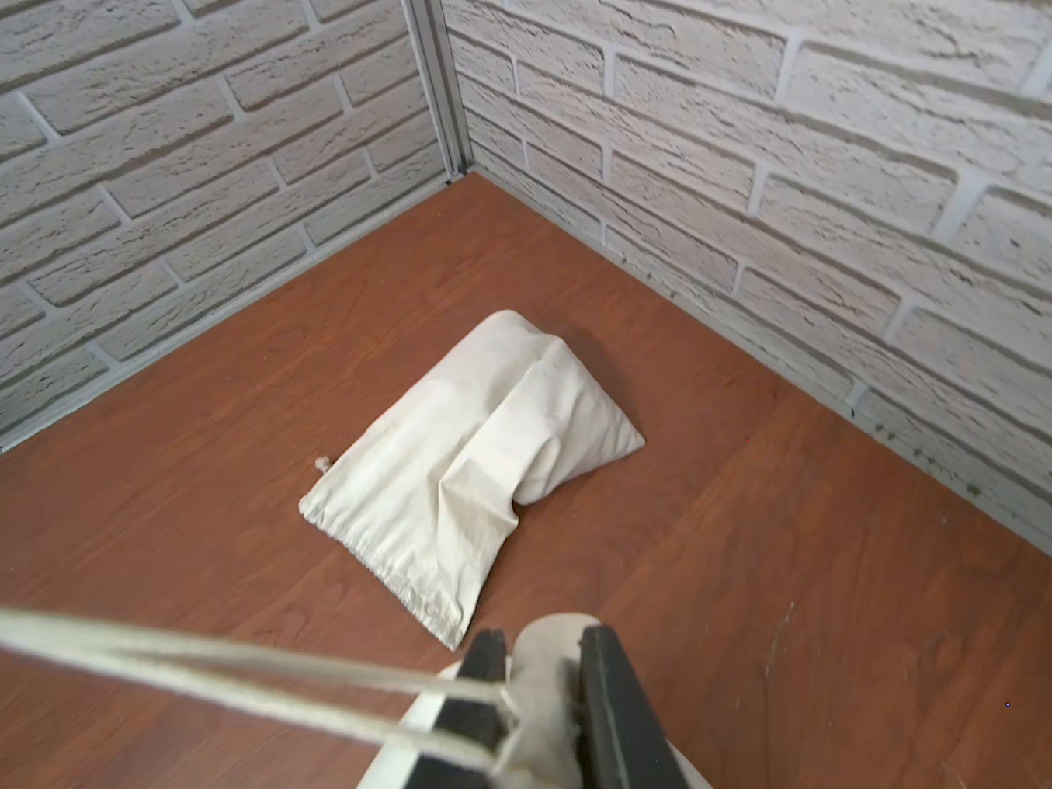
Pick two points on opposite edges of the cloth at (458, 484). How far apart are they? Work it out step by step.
True size: about 22.5 cm
Endpoints: (375, 575), (576, 358)
Size in pixels = sqrt((576 - 375)^2 + (575 - 358)^2) = 296 px
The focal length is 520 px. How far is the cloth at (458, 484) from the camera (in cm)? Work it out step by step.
Depth = focal length * true size / size in pixels = 520 * 22.5 / 296 = 39.5 cm
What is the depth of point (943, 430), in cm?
43.2
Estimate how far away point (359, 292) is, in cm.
63.4
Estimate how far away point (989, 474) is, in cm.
42.0
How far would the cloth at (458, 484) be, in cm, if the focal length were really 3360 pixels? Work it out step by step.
Depth = focal length * true size / size in pixels = 3360 * 22.5 / 296 = 255.4 cm
